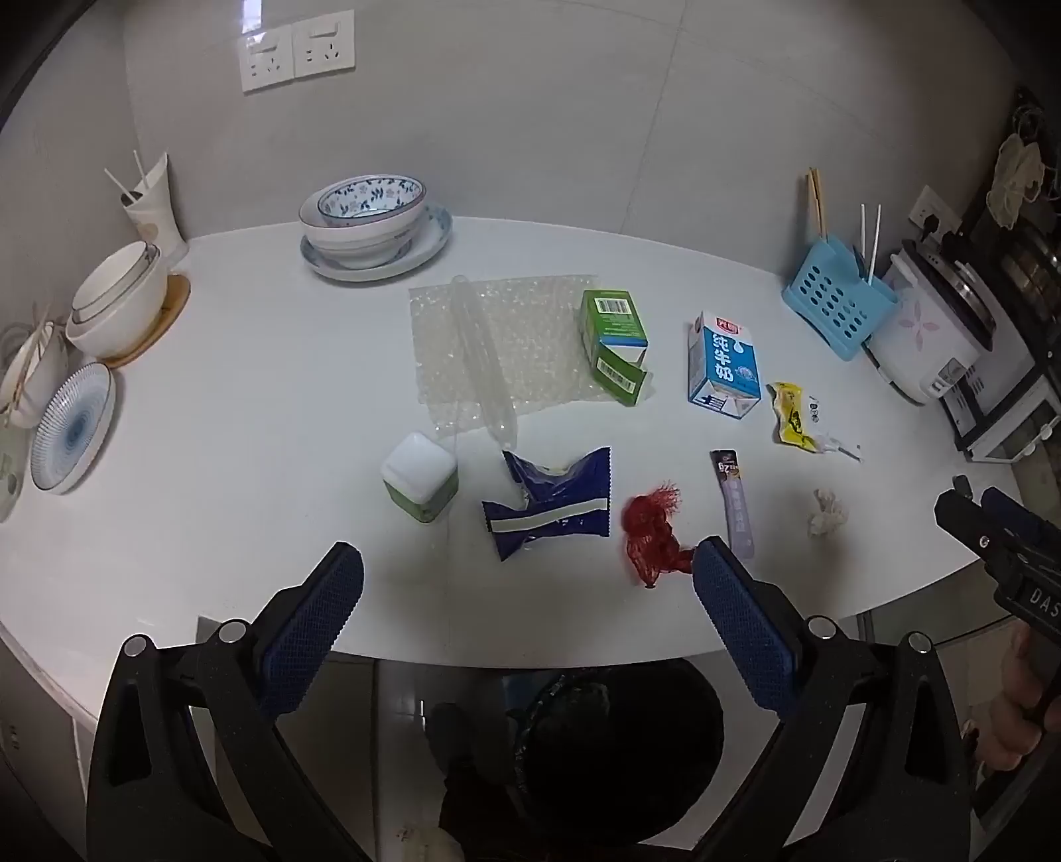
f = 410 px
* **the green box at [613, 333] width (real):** 0.057 m
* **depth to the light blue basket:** 0.463 m
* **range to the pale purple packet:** 0.354 m
